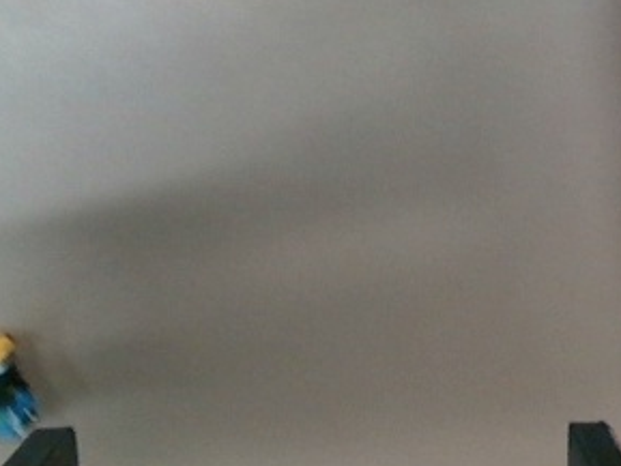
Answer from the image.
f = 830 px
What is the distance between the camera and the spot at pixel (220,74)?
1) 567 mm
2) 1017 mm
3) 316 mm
1
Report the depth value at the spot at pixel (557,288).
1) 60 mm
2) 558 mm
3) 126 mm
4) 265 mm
2
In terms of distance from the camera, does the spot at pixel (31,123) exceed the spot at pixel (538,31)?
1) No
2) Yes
2
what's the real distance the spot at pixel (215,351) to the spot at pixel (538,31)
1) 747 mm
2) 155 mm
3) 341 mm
3
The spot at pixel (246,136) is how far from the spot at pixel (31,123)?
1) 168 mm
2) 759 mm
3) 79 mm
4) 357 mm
1
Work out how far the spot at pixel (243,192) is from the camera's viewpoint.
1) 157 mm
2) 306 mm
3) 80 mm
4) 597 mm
4
